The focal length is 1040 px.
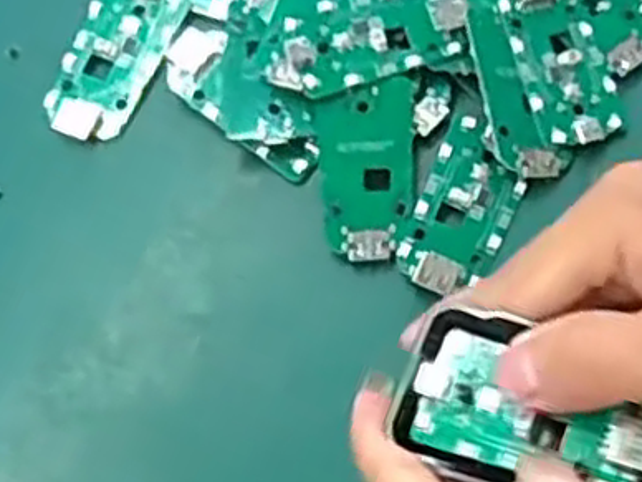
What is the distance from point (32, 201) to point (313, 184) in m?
0.094

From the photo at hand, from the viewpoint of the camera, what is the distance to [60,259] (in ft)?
1.181

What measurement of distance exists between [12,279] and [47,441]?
56mm

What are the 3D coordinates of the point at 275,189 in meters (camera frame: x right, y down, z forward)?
(-0.014, -0.017, 0.357)

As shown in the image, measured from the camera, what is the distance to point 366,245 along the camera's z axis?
1.117ft

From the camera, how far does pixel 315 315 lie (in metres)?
0.338

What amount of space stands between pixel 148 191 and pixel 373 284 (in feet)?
0.277

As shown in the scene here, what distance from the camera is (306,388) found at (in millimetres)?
330

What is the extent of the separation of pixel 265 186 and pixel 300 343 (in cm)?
5.7

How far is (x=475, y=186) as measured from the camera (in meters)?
0.345

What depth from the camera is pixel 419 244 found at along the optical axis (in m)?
0.338

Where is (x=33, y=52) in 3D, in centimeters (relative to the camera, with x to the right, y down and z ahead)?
(-9.9, -6.7, 38.9)

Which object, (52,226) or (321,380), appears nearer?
(321,380)

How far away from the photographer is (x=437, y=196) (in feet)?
1.129

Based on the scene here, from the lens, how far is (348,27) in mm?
355

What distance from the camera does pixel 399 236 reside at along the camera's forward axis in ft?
1.117

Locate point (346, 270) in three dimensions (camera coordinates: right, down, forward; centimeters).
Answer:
(0.9, 1.0, 34.1)

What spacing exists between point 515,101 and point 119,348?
0.498ft

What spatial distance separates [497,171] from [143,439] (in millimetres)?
141
